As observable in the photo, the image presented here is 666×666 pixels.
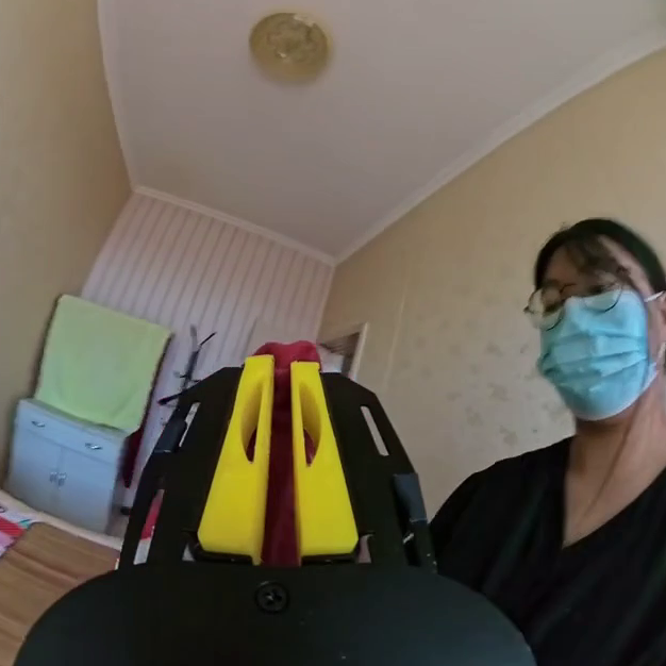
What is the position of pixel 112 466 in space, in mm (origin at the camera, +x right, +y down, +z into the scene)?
(-1673, 1008, 1735)

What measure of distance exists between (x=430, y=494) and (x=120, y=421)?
2319 mm

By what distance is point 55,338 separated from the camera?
1.84 metres

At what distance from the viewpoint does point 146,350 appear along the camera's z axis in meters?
2.18

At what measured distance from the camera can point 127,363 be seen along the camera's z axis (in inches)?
82.34

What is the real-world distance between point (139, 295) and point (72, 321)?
70.0 centimetres

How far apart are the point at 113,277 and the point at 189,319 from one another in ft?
3.04

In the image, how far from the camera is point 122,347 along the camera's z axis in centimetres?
210.0

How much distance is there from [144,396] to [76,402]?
0.62 m

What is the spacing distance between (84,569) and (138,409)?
1.59 metres

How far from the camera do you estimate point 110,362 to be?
2027 mm

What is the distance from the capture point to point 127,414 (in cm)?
201.4

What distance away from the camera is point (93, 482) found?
1.63 m

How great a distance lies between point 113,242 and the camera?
2472 millimetres

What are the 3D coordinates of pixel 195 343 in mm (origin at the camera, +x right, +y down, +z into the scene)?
(-1276, 80, 2591)

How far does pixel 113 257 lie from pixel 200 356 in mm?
1398

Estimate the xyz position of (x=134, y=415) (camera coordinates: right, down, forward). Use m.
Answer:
(-1.617, 0.659, 2.040)

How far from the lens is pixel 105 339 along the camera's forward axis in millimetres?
2046
